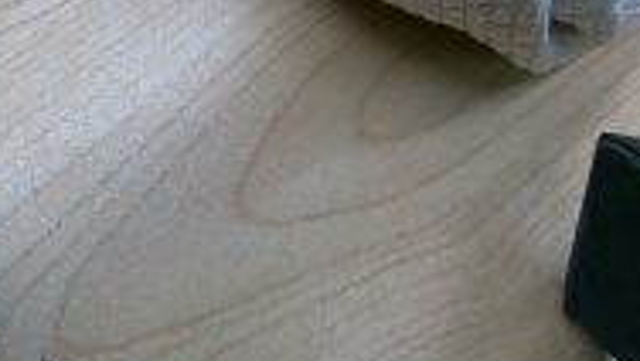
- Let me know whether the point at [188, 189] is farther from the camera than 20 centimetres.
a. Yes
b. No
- b
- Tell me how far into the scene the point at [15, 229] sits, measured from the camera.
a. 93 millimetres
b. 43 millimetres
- a
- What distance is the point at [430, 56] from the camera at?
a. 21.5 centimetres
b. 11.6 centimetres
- b
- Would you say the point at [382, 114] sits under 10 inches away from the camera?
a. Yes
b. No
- a
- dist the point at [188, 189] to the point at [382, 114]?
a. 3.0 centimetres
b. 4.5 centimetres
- a
